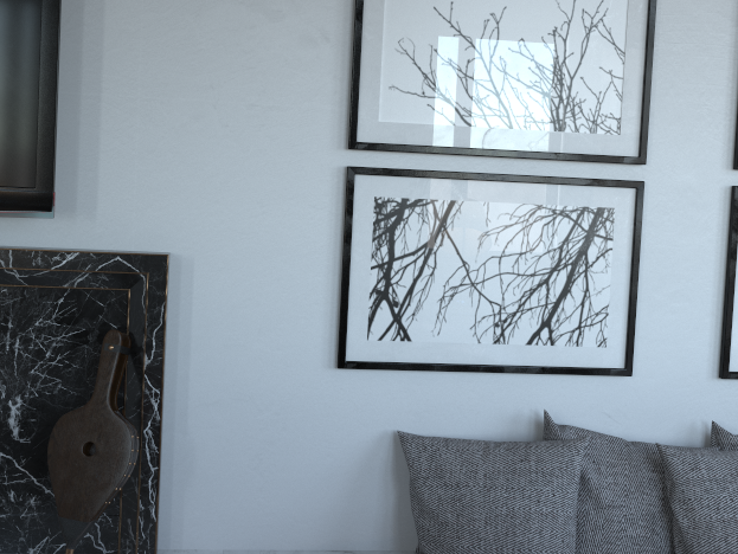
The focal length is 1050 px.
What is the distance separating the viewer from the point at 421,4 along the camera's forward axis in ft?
8.66

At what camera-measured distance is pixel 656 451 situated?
2750mm

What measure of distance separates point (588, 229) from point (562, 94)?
14.2 inches

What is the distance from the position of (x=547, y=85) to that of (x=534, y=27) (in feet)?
0.50

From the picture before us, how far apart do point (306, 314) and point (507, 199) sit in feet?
1.97

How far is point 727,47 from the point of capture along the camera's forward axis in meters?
2.77

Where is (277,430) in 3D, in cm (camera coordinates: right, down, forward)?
(-24, 39, 274)

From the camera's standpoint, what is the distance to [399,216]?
2.70 meters

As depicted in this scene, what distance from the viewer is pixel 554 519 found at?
2.58 meters

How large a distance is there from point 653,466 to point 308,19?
1.44 metres

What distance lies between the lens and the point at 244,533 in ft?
9.05

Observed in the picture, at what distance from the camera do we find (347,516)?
279 cm

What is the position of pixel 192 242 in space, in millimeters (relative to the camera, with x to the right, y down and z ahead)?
(-446, -89, 2656)

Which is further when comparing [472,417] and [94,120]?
[472,417]

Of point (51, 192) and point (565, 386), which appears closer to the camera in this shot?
point (51, 192)

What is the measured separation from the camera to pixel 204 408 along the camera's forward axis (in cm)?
271

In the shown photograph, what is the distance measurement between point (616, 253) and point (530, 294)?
26cm

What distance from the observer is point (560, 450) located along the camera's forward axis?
263cm

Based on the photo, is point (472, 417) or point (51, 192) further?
point (472, 417)

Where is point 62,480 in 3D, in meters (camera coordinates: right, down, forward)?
(-0.73, 0.48, 2.53)

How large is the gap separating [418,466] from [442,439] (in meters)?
0.10
